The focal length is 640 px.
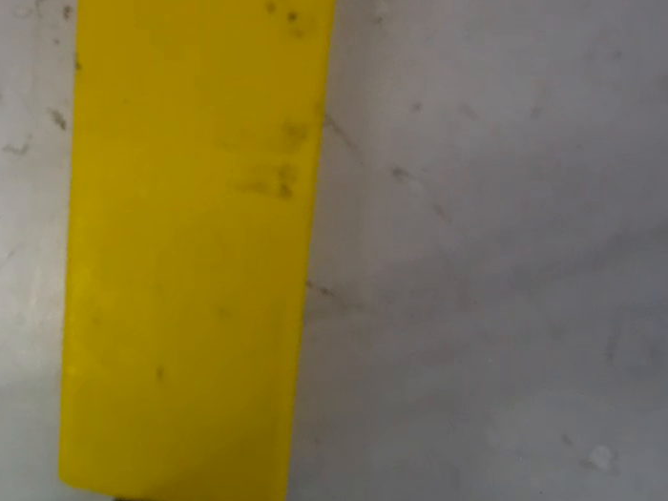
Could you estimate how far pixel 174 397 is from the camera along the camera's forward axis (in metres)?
0.084

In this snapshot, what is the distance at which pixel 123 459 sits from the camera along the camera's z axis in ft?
0.281

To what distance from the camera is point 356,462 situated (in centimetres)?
10.4

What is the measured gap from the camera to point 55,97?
8.5cm

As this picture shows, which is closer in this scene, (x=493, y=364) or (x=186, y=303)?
(x=186, y=303)

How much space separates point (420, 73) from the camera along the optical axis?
8.9 centimetres

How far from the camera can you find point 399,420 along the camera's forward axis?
0.103m

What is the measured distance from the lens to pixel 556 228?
0.096 m

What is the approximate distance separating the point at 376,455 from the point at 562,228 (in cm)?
3.9

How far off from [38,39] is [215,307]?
4.3 centimetres

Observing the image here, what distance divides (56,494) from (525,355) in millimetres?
73

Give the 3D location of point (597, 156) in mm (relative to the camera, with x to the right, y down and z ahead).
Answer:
(32, -12, 94)

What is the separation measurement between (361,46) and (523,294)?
0.125ft

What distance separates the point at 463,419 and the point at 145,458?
4.5 cm

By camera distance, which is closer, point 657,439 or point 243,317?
point 243,317

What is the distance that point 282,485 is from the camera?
0.089 m

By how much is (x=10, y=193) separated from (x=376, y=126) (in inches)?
2.12

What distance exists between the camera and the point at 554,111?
0.092 metres

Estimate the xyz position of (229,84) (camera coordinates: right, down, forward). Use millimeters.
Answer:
(-12, -18, 74)

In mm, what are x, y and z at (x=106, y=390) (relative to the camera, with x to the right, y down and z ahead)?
(-30, 17, 83)
